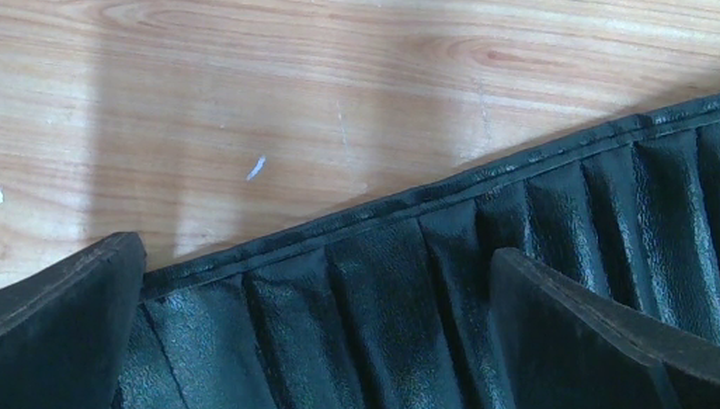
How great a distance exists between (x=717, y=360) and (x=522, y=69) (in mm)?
86

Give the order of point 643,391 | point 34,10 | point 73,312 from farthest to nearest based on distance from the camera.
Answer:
point 34,10 > point 73,312 > point 643,391

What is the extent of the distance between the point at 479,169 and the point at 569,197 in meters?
0.02

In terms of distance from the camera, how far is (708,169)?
15.1cm

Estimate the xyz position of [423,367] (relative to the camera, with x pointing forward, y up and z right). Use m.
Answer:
(0.155, -0.041, 0.015)

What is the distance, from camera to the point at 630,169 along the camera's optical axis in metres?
0.15

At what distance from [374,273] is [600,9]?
0.279 feet

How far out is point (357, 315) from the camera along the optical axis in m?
0.15

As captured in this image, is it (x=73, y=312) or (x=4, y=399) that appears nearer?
(x=4, y=399)

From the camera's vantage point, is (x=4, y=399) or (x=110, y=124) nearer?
(x=4, y=399)

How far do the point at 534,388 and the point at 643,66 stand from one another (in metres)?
0.09

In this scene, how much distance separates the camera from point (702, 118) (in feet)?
0.49

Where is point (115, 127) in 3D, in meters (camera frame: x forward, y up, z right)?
(0.143, 0.019, -0.060)

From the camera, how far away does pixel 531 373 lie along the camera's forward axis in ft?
0.41

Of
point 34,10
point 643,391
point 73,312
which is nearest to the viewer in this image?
point 643,391

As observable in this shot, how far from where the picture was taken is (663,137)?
0.15 metres

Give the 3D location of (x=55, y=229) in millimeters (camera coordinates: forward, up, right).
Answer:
(146, -6, -76)

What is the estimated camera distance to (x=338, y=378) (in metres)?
0.15

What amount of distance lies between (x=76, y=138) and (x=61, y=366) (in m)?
0.06

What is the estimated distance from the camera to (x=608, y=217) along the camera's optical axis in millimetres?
152

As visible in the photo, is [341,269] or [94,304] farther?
[341,269]

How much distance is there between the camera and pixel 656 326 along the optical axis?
98mm

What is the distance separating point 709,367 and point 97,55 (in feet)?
0.44
